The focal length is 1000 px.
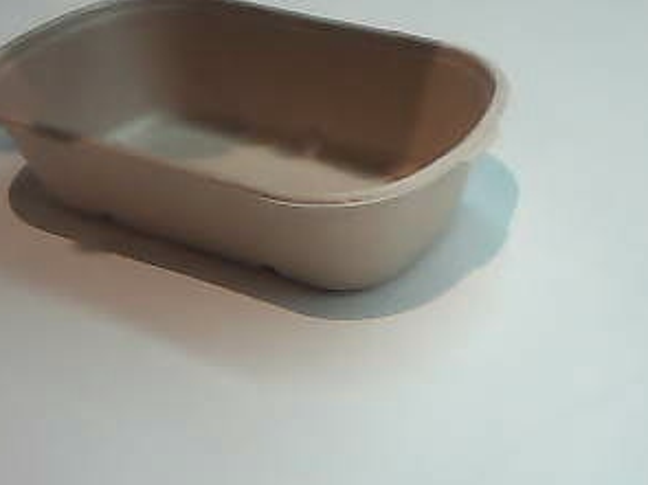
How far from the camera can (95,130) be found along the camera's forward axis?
419mm

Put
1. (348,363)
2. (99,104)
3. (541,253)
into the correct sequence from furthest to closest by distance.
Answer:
1. (99,104)
2. (541,253)
3. (348,363)

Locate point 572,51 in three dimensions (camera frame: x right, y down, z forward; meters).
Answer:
(0.116, -0.090, 0.457)

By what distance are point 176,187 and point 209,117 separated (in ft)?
0.367

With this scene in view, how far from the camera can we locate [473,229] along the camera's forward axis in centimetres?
35.2

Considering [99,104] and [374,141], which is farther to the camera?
[99,104]

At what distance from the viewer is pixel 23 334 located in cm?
33.3

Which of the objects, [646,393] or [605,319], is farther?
[605,319]

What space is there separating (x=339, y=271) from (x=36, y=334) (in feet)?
0.317

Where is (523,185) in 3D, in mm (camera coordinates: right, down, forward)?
(75, -22, 371)

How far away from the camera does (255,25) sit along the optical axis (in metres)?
0.411

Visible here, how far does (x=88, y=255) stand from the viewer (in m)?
0.364

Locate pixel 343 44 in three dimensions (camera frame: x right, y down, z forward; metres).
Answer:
(0.008, -0.076, 0.387)

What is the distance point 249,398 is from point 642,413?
0.113 meters

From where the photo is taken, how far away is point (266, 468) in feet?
0.902

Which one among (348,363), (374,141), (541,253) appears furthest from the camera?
(374,141)

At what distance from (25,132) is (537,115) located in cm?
19.7

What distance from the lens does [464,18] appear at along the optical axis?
496 mm

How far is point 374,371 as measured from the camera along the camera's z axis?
0.300 m

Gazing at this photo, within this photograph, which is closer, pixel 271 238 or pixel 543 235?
pixel 271 238

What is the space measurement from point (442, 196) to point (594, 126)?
0.126 metres

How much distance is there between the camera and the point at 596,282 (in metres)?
0.321

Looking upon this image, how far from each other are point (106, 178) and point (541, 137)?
0.551 feet
